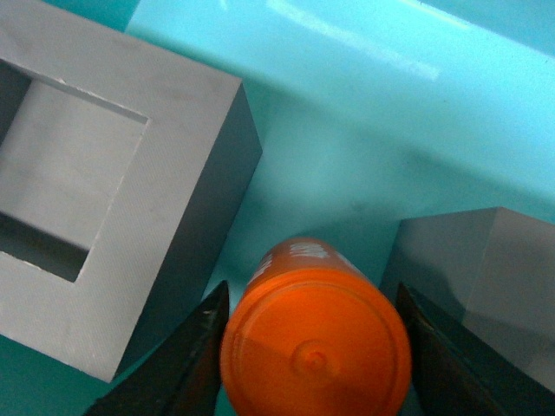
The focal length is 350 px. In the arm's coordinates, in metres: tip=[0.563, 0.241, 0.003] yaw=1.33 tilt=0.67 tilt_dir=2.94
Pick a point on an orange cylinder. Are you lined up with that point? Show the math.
Orange cylinder: pixel (314, 342)
Going straight down, the gripper lands at: (305, 289)
Error right in the image ~ 0.000 m
Error up in the image ~ -0.010 m
Image right, in the arm's axes = (cos(yaw), sin(yaw)) = (cos(1.33), sin(1.33)) = (0.238, 0.971)
Image up, in the arm's axes = (-sin(yaw), cos(yaw)) = (-0.971, 0.238)
Move = error right * image right + error up * image up = 0.000 * (0.238, 0.971) + (-0.010) * (-0.971, 0.238) = (0.010, -0.002) m
Goal = tip + move = (0.563, 0.241) + (0.010, -0.002) = (0.573, 0.239) m
Distance to move = sqrt(0.010**2 + (-0.002)**2) = 0.010 m
Lined up (within 0.02 m)? 0.010 < 0.02, so yes
